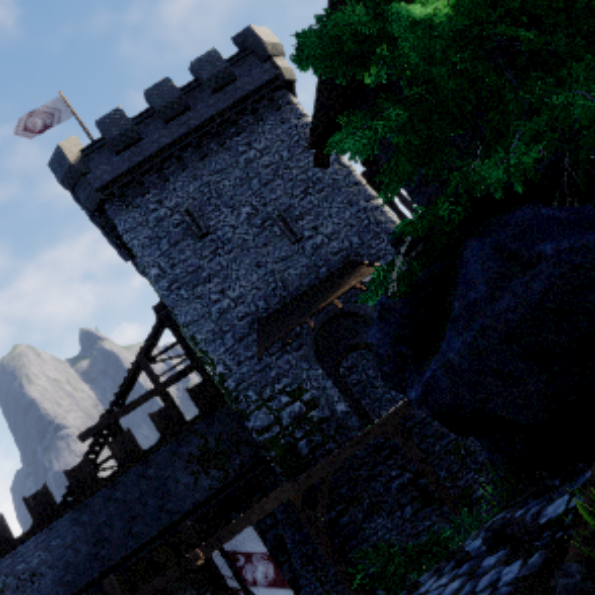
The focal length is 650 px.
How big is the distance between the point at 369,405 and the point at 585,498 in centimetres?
2822

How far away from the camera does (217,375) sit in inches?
1009

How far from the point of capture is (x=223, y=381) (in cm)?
2555

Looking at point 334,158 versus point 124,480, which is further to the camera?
point 334,158

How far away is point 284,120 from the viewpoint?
1118 inches

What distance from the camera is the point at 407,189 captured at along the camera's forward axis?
1129 centimetres

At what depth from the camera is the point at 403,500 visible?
23.7 meters

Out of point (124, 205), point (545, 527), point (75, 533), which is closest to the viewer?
point (545, 527)

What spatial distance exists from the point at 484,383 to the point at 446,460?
712 inches

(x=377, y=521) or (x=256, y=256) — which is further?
(x=256, y=256)

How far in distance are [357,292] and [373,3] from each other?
19335 millimetres

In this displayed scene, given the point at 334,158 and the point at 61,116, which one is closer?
the point at 334,158

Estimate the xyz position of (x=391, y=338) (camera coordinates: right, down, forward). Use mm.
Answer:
(1146, 473, 8373)

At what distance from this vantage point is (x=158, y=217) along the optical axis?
27.2 metres

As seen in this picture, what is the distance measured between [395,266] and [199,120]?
22.6 meters

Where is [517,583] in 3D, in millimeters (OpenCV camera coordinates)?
(1516, 1981, 4910)

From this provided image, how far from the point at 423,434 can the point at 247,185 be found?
12249 millimetres

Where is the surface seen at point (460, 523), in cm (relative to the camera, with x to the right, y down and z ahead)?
(281, 390, 1213)

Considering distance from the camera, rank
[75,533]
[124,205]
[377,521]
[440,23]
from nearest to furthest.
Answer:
1. [440,23]
2. [377,521]
3. [75,533]
4. [124,205]

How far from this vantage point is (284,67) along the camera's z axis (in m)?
28.6

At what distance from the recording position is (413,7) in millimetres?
5537

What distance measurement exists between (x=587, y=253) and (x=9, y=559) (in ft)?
83.4

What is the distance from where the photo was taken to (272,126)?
28308mm
